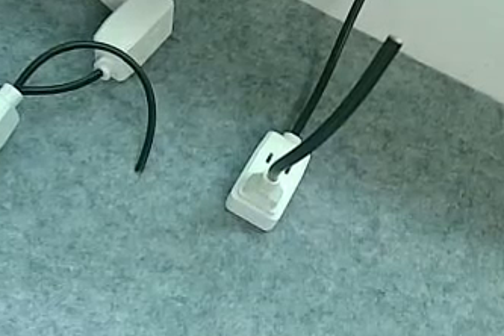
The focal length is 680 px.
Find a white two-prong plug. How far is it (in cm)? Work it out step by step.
Pixel: (259, 199)
Opposite edges: (246, 163), (294, 191)
Size in pixels = √((294 - 246)² + (191 - 163)²) = 56 px
Physical size ≈ 3.1 cm
Depth = focal length × physical size / size in pixels = 680 × 3.1 / 56 = 37.6 cm
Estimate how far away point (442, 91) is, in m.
0.457
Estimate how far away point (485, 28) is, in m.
0.403
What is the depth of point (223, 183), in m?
0.389
